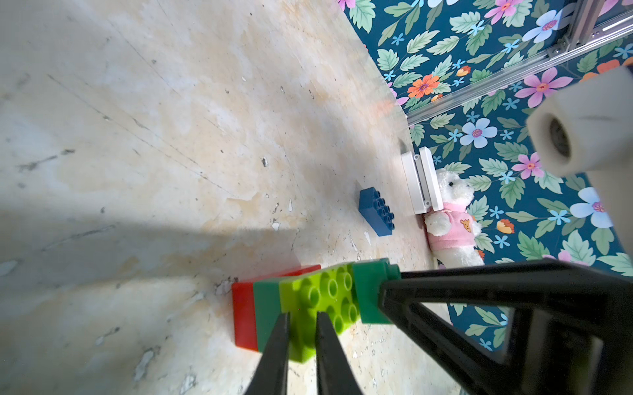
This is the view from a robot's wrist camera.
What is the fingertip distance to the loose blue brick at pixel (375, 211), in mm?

About 183 mm from the loose blue brick at pixel (375, 211).

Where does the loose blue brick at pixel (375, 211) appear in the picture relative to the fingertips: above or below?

The loose blue brick at pixel (375, 211) appears above the fingertips in the picture.

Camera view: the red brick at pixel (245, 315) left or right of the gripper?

Pretty sure it's left.

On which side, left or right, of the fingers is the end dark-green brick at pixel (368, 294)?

Hmm, right.

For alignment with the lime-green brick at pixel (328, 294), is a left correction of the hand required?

No

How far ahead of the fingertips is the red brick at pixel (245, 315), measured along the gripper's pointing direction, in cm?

1.0 cm along the approach axis.

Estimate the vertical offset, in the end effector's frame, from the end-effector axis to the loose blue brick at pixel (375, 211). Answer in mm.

The up/down move of the end effector in its own frame that lines it up with the loose blue brick at pixel (375, 211) is 40 mm down.

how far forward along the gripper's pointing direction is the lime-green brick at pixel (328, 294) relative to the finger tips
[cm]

I'd say 0.6 cm.

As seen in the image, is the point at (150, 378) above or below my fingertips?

The point at (150, 378) appears below the fingertips in the image.

